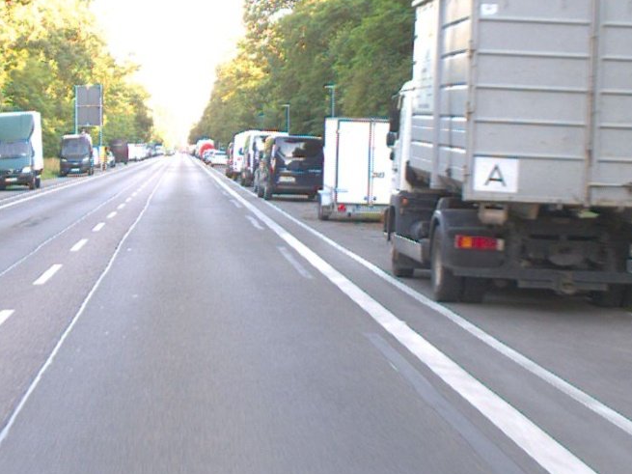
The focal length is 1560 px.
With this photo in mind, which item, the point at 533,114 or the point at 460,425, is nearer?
the point at 460,425

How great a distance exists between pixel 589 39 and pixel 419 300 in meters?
3.57

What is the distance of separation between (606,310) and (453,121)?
8.14 ft

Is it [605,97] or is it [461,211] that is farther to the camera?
[461,211]

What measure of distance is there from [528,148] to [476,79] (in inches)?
30.5

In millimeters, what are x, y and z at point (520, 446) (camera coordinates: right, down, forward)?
(1093, 1070, 8545)

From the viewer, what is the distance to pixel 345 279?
766 inches

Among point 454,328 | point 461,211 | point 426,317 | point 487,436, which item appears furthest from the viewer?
point 461,211

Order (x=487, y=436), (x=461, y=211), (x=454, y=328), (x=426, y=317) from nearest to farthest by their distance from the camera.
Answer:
(x=487, y=436) → (x=454, y=328) → (x=426, y=317) → (x=461, y=211)

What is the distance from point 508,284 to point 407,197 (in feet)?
11.8

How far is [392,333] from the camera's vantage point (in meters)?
13.6

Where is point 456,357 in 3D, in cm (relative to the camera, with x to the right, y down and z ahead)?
(109, 88, 1224)

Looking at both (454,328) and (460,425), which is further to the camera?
(454,328)

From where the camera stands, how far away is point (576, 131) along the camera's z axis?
14660mm

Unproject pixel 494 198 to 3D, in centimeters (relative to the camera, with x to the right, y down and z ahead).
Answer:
(166, -35, 1467)

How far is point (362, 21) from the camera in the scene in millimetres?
68247

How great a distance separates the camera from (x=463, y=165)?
1521cm

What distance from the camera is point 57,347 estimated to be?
12365mm

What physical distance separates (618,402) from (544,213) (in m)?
7.34

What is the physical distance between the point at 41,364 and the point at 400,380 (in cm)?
268

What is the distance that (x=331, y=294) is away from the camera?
674 inches

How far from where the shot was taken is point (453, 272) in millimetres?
16366

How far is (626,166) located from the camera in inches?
580
